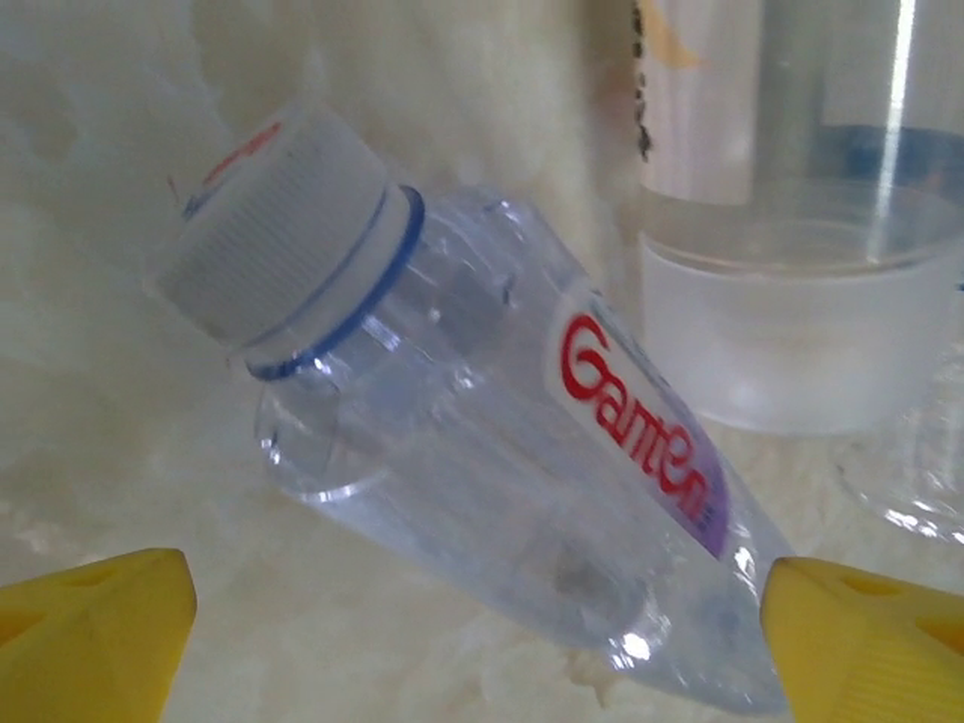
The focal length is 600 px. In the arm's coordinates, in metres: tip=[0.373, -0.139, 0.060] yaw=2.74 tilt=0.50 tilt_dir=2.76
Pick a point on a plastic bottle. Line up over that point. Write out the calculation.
Plastic bottle: at (463, 407)
Going straight down, the gripper lands at: (477, 582)
Error right in the image ≈ -0.004 m
Error up in the image ≈ 0.036 m
Image right, in the arm's axes = (cos(yaw), sin(yaw)) = (cos(2.74), sin(2.74)) = (-0.920, 0.391)
Image up, in the arm's axes = (-sin(yaw), cos(yaw)) = (-0.391, -0.920)
Move = error right × image right + error up × image up = -0.004 × (-0.920, 0.391) + 0.036 × (-0.391, -0.920) = (-0.010, -0.035) m
New position = tip + move = (0.373, -0.139) + (-0.010, -0.035) = (0.363, -0.174) m
Distance to move = √((-0.010)² + (-0.035)²) = 0.036 m
Lined up already (within 0.02 m)? 0.036 ≥ 0.02, so no
